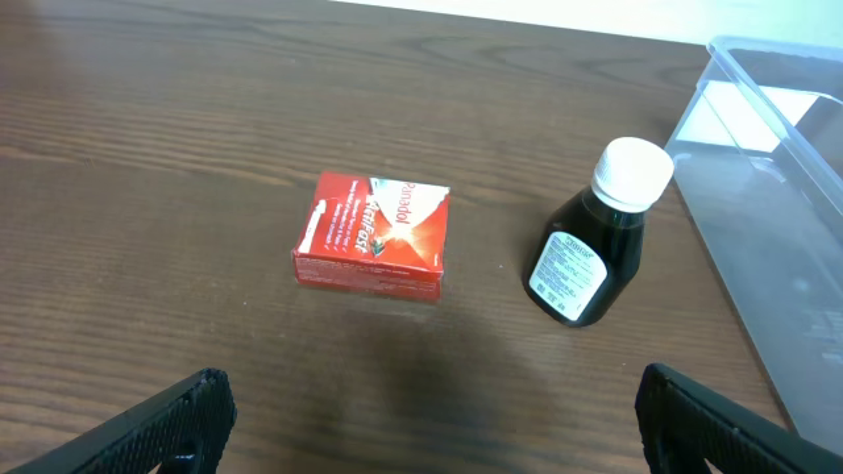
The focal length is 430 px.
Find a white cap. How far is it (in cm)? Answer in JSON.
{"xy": [634, 171], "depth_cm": 18.3}
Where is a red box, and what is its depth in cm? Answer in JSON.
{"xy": [370, 249], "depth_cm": 24.2}
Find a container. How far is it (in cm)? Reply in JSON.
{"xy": [754, 146], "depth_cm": 28.1}
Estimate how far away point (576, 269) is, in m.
0.224
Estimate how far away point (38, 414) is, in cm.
19.9
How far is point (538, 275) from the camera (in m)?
0.253
